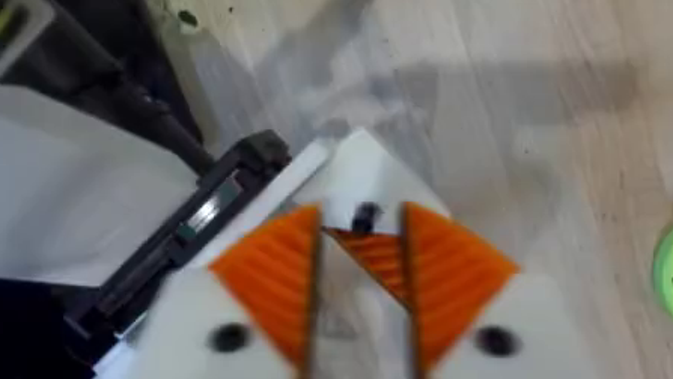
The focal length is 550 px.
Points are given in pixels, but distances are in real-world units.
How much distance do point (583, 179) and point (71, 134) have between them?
31.5cm

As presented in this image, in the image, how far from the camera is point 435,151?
1.227 feet

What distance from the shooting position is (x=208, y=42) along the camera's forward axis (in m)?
0.388

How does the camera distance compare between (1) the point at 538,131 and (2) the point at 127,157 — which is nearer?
(2) the point at 127,157

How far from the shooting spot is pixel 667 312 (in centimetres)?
36.7

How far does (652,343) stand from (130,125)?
362 mm

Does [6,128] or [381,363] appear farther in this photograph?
[381,363]

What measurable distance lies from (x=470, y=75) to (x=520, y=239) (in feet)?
0.383

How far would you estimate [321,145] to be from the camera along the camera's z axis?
198 mm

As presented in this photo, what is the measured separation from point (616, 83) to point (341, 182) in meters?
0.232

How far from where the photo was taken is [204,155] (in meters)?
0.224

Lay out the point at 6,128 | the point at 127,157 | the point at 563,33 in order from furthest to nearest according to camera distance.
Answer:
1. the point at 563,33
2. the point at 127,157
3. the point at 6,128

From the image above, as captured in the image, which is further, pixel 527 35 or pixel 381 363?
pixel 381 363

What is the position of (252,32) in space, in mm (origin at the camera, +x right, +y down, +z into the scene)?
(-58, -108, 381)

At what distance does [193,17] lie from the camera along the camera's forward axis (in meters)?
0.387

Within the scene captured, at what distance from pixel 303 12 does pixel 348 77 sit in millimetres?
52

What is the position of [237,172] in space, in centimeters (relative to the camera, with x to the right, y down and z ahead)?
(-3.5, -0.6, 19.8)

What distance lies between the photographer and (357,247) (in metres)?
0.214

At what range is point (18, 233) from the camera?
6.19 inches

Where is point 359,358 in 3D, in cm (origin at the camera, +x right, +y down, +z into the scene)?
(1.7, 12.8, 41.5)

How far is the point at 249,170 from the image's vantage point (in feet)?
0.651

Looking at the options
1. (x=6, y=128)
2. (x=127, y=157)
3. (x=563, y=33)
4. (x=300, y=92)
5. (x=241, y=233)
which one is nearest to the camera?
(x=6, y=128)
